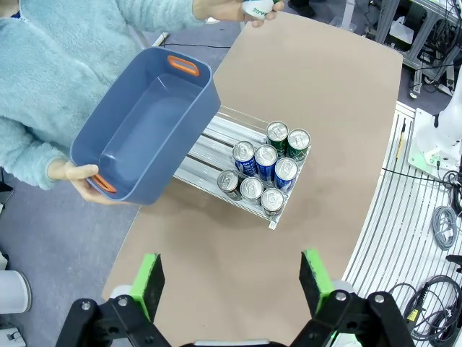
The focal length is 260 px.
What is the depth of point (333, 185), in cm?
67.1
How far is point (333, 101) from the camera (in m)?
0.735
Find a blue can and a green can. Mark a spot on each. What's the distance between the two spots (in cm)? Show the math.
Blue can: at (242, 151), depth ≈ 58.4 cm
Green can: at (276, 130), depth ≈ 58.5 cm
Offset in the image plane ≈ 9.2 cm
Depth offset = 58.5 - 58.4 = 0.1 cm
Total distance = √(offset in the image plane² + depth offset²) = √(9.2² + 0.1²) = 9.2 cm
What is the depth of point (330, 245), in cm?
63.1
